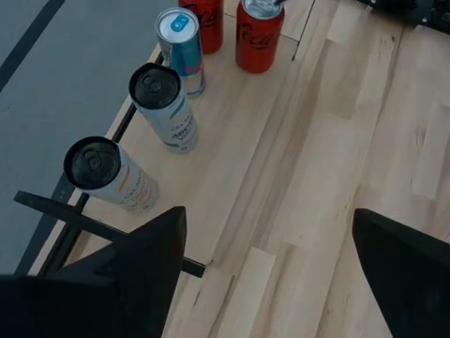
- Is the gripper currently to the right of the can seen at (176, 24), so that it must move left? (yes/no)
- yes
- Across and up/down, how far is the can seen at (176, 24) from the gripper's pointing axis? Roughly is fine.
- Go 0.10 m left and 0.10 m up.
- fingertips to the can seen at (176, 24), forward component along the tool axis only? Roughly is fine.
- That'd be 0.31 m.
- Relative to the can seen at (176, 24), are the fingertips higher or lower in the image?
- In the image, the fingertips appear lower than the can seen at (176, 24).
